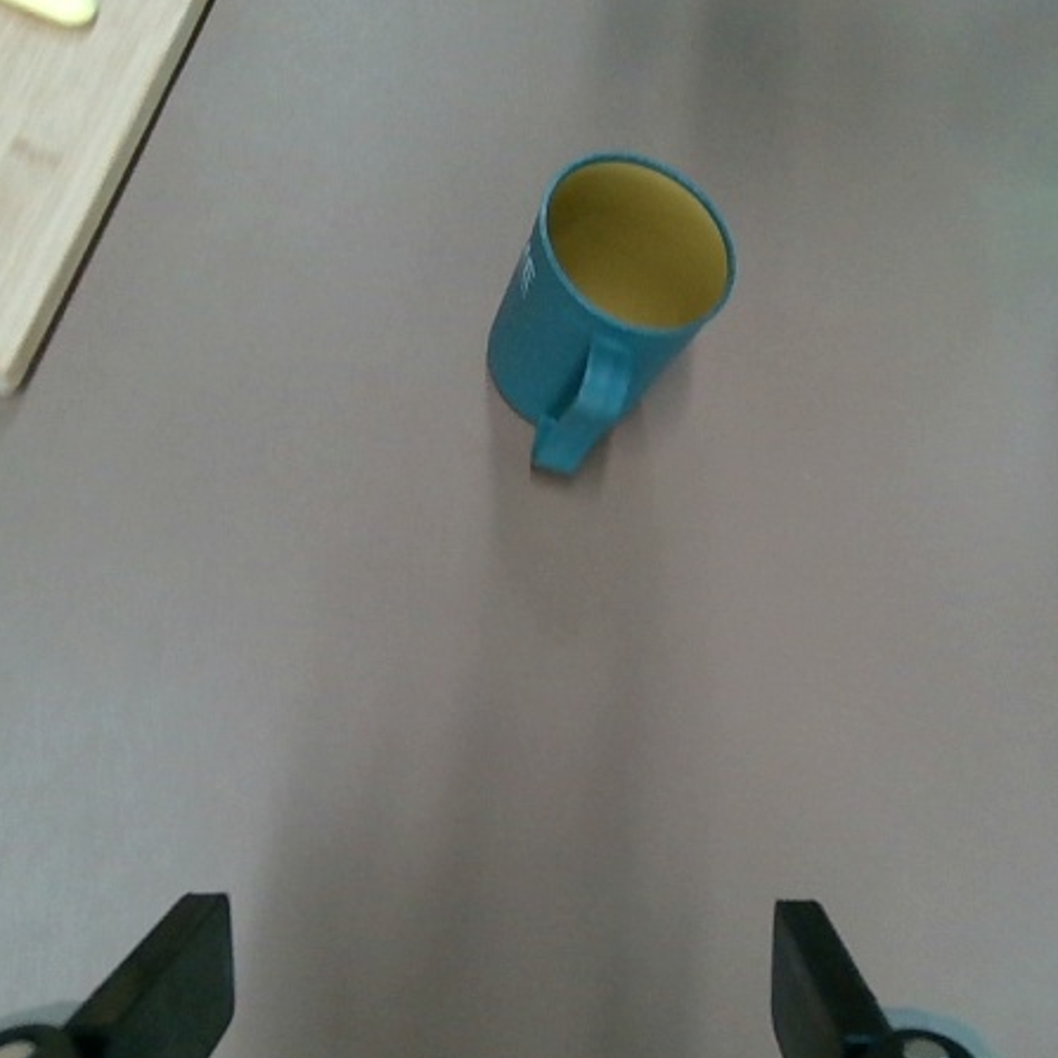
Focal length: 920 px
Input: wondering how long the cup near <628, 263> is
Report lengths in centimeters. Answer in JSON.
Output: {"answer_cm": 11.5}
